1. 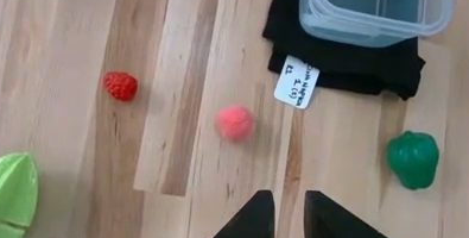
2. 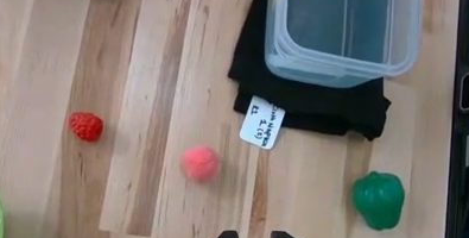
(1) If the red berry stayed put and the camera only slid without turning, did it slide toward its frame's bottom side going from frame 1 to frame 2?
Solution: no
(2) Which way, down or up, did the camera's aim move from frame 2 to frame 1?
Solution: down
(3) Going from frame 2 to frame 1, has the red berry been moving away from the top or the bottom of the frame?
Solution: the bottom
